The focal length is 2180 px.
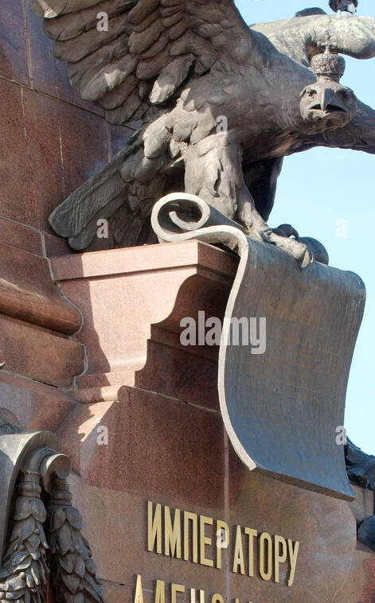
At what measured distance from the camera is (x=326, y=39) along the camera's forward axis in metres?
12.4

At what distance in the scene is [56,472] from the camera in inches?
392

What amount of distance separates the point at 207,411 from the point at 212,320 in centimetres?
50

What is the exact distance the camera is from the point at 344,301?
1189 centimetres

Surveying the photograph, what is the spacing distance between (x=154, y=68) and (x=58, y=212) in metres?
0.95

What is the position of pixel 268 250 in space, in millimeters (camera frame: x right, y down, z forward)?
(416, -259, 11196)

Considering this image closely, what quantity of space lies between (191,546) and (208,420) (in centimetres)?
73

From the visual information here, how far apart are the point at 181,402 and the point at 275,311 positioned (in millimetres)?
684

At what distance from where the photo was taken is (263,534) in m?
11.5

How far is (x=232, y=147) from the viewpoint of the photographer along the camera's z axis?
38.0 feet

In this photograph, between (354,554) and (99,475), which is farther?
(354,554)

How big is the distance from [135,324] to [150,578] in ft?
4.27

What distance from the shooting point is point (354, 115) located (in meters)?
12.0

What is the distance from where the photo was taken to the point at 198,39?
38.0 feet

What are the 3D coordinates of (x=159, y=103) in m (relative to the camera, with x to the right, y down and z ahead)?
(-0.15, -1.05, 11.62)

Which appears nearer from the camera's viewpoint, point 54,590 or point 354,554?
point 54,590

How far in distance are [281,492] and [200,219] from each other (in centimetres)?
160

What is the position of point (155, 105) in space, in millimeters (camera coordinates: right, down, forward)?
(-169, -1043, 11652)

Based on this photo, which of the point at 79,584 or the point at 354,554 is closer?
the point at 79,584

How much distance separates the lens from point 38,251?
11.2 m

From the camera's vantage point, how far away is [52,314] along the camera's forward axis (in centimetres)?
1088
